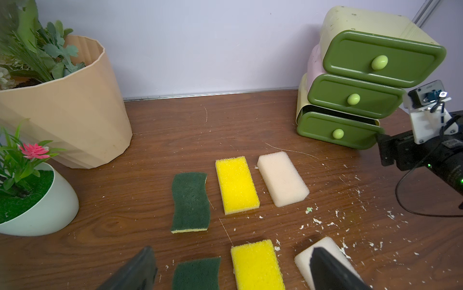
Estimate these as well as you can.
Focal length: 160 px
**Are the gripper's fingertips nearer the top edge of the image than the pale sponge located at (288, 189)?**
no

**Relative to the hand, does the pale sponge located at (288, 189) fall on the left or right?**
right

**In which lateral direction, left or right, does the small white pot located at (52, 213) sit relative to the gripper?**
left

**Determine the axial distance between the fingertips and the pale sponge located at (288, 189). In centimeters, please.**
approximately 20.6 cm

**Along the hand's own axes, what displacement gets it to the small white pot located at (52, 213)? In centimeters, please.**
left: 27.5 cm / down: 9.6 cm / forward: 12.2 cm

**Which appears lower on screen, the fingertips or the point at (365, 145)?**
the fingertips

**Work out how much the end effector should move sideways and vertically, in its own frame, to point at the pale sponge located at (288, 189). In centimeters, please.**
right: 11.7 cm / down: 11.9 cm

